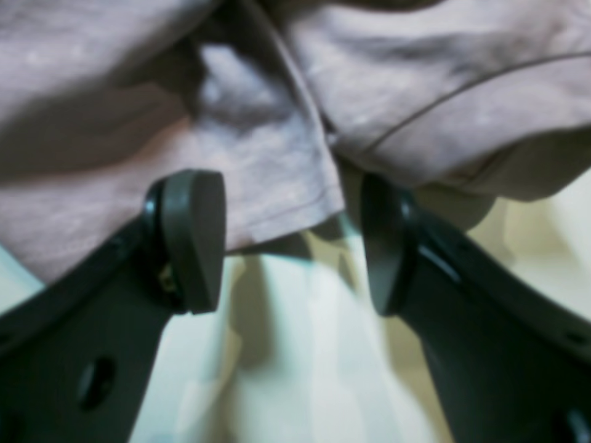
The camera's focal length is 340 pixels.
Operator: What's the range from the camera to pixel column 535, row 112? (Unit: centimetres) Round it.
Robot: 11cm.
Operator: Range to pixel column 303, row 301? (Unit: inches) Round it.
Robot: 5in.
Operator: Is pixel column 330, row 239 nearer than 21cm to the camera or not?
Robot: Yes.
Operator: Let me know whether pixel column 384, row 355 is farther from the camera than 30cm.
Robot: No.
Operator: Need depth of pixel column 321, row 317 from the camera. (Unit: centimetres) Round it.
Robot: 13cm.
